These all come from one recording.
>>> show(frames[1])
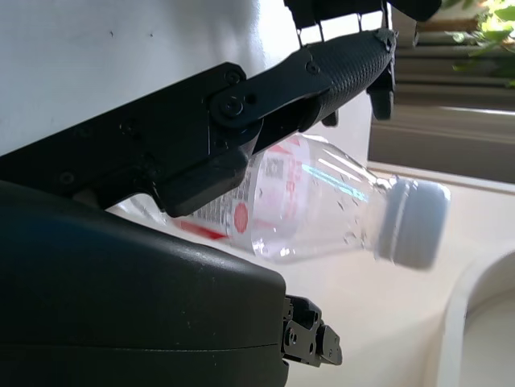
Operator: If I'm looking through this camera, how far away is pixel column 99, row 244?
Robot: 5.4 cm.
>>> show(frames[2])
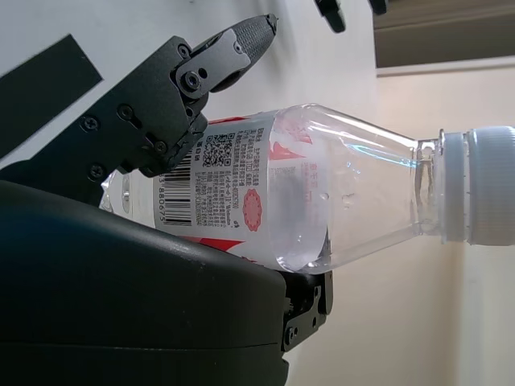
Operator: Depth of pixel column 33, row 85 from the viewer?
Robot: 17.1 cm.
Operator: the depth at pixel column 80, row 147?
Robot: 6.8 cm.
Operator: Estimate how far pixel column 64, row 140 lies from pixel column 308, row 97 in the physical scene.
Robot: 43.5 cm.
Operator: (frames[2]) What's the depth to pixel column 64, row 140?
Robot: 6.7 cm.
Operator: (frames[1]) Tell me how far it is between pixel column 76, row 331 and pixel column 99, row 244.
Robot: 1.4 cm.
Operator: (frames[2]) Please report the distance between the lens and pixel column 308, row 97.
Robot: 46.7 cm.
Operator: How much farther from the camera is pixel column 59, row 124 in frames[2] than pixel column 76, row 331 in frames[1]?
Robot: 13.1 cm.
